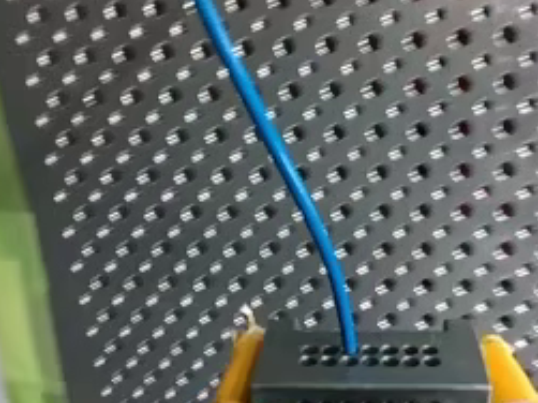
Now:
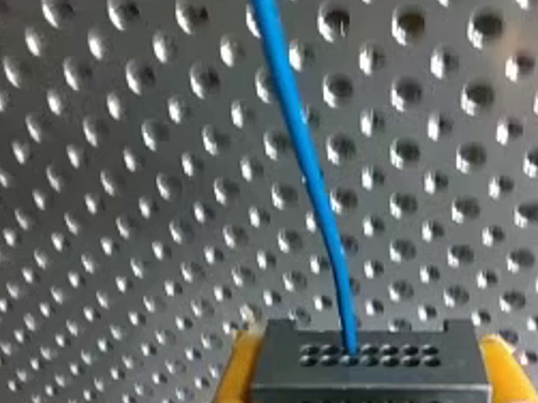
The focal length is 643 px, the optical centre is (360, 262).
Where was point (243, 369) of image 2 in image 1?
on the gripper
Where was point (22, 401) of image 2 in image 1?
out of view
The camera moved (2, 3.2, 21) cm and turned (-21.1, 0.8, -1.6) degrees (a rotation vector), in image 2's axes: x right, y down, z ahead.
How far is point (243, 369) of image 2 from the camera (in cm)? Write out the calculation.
Same point in image 1: it moves with the camera, so can't triangulate
Depth ≈ 11.8 cm
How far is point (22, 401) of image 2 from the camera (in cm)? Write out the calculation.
Same point in image 1: out of view, so can't triangulate
Depth ≈ 33.2 cm
